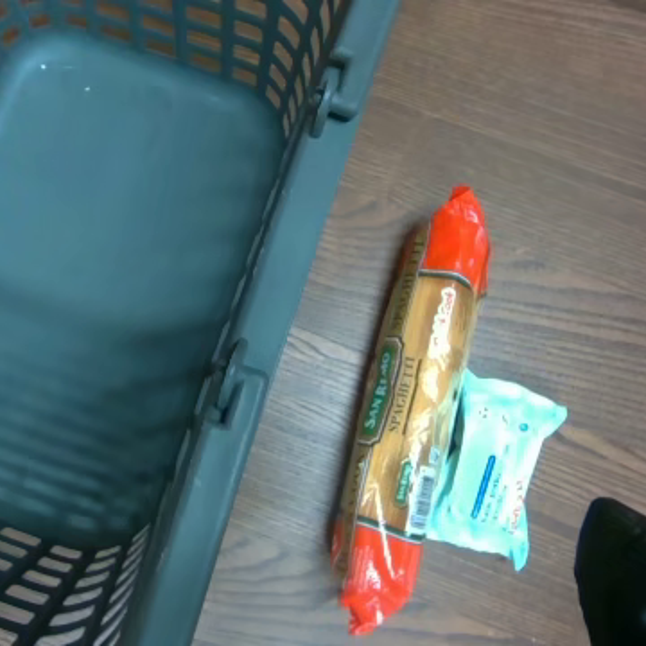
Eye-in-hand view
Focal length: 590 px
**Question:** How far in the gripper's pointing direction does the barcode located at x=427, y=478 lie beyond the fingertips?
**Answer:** Still 235 mm.

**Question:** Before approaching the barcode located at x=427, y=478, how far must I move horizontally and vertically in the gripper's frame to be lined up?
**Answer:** The in-plane displacement from the gripper axis to the barcode located at x=427, y=478 amounts to 112 mm right and 192 mm down.

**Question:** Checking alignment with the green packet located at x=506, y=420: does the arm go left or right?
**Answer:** The answer is right.

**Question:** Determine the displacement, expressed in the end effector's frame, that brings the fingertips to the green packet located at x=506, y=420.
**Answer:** It's 178 mm right, 177 mm down and 279 mm forward in the gripper's frame.

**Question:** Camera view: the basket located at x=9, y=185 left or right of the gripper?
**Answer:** Left, as far as I can tell.

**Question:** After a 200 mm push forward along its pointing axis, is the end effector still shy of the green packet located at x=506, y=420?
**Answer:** yes

